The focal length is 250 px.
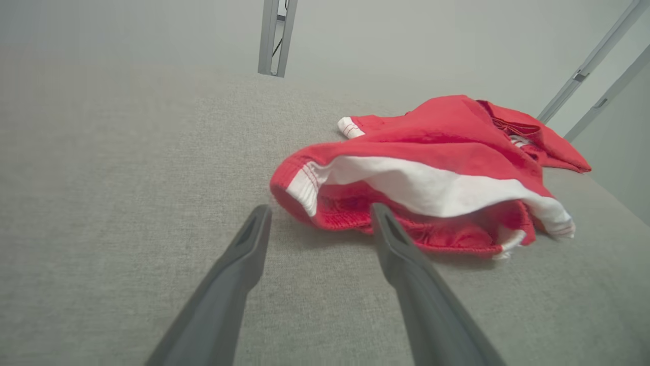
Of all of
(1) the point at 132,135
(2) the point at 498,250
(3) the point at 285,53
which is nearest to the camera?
(2) the point at 498,250

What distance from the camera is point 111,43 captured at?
1.740 ft

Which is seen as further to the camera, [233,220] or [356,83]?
[356,83]

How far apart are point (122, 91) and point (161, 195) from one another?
0.148m

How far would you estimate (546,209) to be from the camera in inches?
7.59

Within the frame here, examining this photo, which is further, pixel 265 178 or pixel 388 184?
pixel 265 178

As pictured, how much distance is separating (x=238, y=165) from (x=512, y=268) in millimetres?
232

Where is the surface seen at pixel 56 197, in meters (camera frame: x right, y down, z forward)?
(-0.152, 0.002, 0.137)

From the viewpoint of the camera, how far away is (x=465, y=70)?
750 millimetres

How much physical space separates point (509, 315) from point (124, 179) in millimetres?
273

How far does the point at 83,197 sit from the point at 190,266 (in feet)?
0.258

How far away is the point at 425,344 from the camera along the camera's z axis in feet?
0.191

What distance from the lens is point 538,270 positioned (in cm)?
20.2

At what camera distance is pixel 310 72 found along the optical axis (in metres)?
0.683

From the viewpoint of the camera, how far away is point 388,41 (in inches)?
25.86

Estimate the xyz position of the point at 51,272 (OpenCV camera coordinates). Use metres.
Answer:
(-0.128, 0.037, 0.112)

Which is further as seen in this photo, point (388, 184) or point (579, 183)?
point (579, 183)

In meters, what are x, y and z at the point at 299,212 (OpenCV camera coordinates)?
(-0.012, 0.009, 0.128)

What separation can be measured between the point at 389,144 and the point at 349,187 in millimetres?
33

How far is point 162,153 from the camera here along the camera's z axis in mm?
181

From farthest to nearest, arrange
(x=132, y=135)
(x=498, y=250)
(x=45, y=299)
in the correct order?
(x=132, y=135) > (x=498, y=250) > (x=45, y=299)

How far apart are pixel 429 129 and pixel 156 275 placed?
0.687 ft

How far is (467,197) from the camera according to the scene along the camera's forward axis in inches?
6.37
